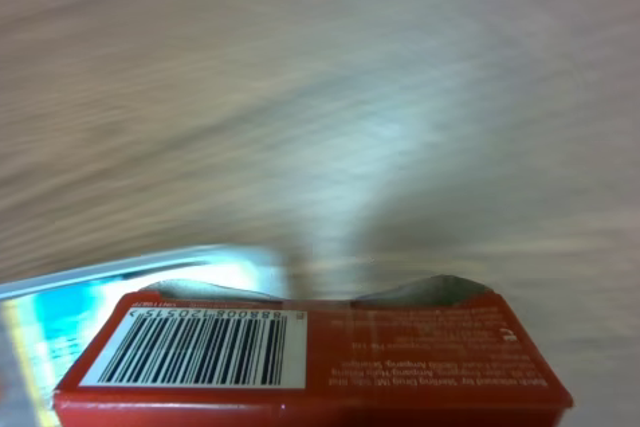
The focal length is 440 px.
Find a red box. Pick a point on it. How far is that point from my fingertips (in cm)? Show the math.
Where the fingertips would meet: at (307, 398), depth ~ 9.5 cm
Red box: at (421, 388), depth ~ 6.0 cm
Forward = object depth - fingertip depth = 6.0 - 9.5 = -3.5 cm
Right of the fingertips ~ 1.6 cm
Down from the fingertips ~ -1.4 cm
Total distance = sqrt(forward**2 + right**2 + down**2) = sqrt((-3.5)**2 + 1.6**2 + (-1.4)**2) = 4.1 cm
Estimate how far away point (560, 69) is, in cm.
25.4
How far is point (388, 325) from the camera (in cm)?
7.3
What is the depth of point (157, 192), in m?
0.309
